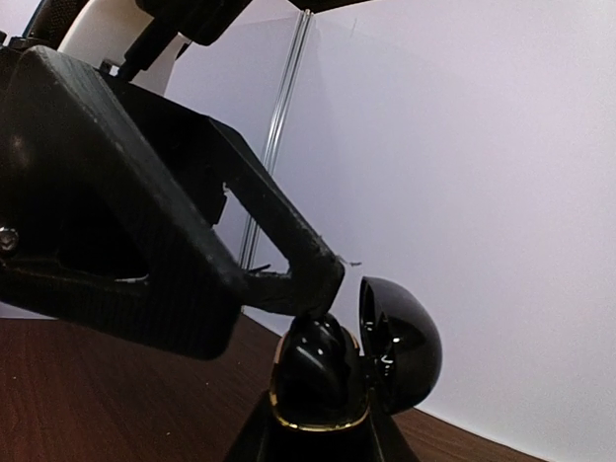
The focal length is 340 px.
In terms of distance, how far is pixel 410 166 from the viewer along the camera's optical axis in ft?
2.196

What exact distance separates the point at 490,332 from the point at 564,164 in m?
0.332

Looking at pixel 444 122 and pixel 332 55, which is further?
pixel 332 55

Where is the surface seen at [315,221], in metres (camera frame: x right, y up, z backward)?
(0.018, 0.023, -0.810)

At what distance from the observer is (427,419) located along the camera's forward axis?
1.717 ft

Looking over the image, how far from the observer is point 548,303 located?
1.523 feet

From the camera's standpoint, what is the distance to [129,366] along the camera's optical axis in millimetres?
479

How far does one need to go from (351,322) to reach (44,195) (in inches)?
27.58

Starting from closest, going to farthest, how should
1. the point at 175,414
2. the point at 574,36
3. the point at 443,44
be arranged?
the point at 175,414 < the point at 574,36 < the point at 443,44

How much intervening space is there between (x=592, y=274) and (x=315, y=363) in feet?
1.950

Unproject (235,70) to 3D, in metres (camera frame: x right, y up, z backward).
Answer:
(-0.188, 0.413, -0.784)

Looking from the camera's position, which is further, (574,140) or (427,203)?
(427,203)

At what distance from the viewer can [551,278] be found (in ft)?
1.532

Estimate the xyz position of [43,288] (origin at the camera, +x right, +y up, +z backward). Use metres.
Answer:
(-0.056, -0.012, -0.055)

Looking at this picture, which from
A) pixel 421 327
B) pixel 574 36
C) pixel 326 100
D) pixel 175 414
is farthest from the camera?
pixel 326 100

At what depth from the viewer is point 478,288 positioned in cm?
55.1

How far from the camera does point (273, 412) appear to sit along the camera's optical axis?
67mm

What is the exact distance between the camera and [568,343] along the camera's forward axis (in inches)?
16.88

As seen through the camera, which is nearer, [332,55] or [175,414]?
[175,414]

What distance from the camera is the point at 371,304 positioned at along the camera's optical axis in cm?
9.1

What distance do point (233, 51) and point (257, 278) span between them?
0.840 metres

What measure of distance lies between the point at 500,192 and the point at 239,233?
670 mm

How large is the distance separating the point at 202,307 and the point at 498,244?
1.998ft
